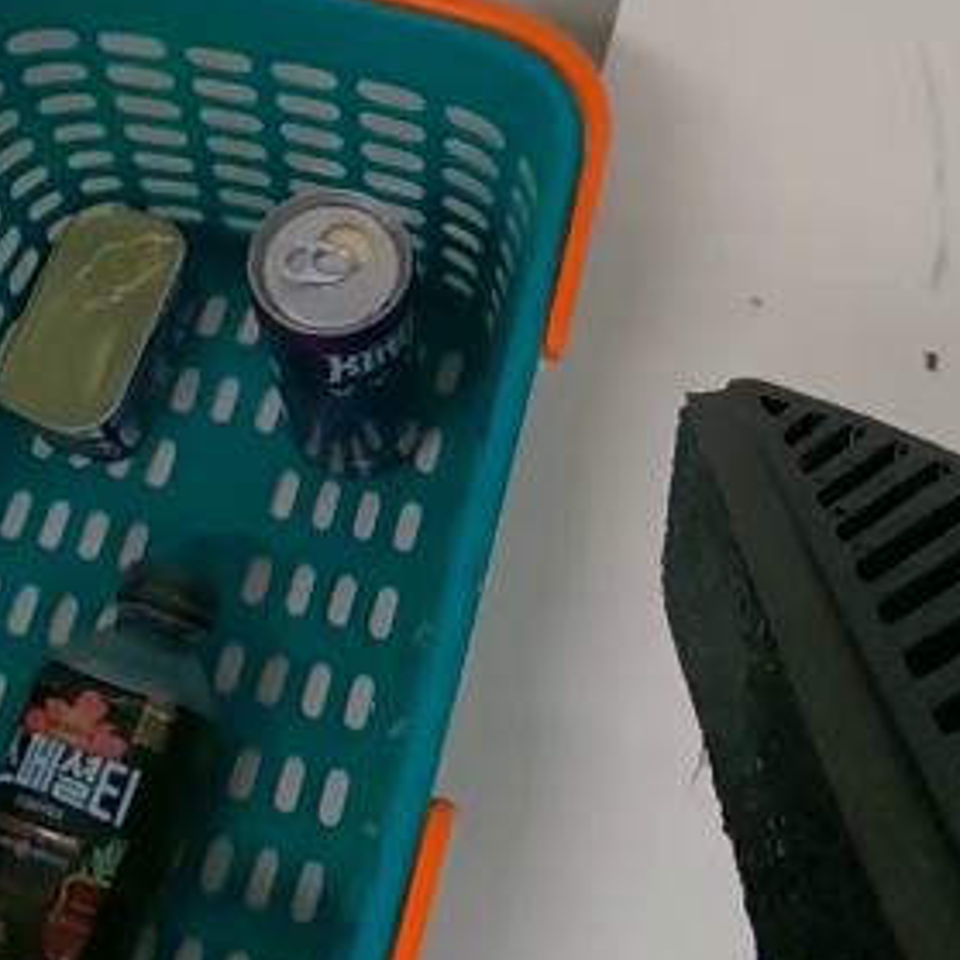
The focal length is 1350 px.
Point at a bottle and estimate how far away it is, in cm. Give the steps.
Location: (108, 762)
Endpoints: (1, 769), (180, 841)
Span in pixels = sqrt((180 - 1)^2 + (841 - 769)^2) = 193 px
True span ≈ 7.0 cm
Depth = focal length * true span / span in pixels = 1350 * 7.0 / 193 = 49.0 cm
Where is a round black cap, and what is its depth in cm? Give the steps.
Location: (160, 590)
Endpoints: (128, 577), (215, 609)
Span in pixels = sqrt((215 - 128)^2 + (609 - 577)^2) = 93 px
True span ≈ 3.5 cm
Depth = focal length * true span / span in pixels = 1350 * 3.5 / 93 = 50.8 cm
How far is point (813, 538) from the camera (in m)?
0.096
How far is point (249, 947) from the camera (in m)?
0.502
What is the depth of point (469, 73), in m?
0.467
